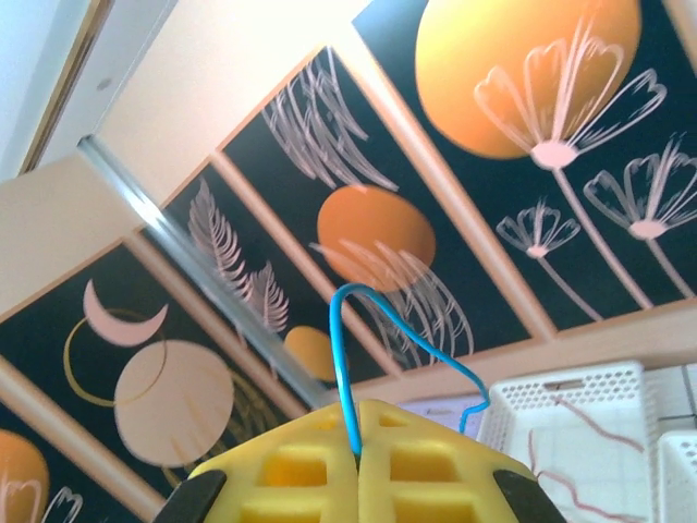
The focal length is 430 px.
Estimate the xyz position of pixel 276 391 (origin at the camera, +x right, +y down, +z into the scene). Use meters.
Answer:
(-0.179, 0.312, 1.067)

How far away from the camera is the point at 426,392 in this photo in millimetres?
963

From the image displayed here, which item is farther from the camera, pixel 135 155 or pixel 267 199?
pixel 135 155

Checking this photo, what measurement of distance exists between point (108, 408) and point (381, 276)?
0.570m

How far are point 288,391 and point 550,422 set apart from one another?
0.616m

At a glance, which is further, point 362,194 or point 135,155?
point 135,155

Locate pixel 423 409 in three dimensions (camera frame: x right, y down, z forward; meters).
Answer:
(0.156, 0.297, 0.892)

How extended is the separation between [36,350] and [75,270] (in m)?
0.165

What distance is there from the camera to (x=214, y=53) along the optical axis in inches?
27.96

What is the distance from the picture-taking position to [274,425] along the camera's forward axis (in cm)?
103.1

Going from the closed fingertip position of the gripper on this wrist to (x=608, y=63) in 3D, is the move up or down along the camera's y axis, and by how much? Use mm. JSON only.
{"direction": "up", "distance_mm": 278}

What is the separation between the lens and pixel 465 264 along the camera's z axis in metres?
0.750

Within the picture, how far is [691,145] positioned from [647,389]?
0.347m

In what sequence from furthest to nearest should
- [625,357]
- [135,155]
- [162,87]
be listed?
[135,155] → [162,87] → [625,357]

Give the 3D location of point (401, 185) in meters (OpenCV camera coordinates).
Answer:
(0.088, -0.133, 0.713)

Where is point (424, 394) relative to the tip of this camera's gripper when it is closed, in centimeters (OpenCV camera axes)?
(16.9, 25.6, 87.7)

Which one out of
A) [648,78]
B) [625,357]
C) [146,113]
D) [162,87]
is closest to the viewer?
[648,78]

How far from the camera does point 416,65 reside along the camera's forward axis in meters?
0.599

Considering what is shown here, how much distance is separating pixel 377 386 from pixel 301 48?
746 millimetres

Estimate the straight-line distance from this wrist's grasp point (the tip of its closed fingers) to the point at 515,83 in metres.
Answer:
0.586

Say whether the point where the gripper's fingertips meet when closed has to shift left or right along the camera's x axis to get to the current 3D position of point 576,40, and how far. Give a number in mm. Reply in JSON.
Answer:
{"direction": "right", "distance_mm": 273}

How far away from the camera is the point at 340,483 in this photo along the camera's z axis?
61 mm

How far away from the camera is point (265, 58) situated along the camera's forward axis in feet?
2.227

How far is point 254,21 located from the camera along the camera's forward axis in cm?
65.2

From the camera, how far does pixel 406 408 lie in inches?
36.51

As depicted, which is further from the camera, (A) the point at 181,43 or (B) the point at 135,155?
(B) the point at 135,155

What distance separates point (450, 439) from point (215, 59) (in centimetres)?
78.1
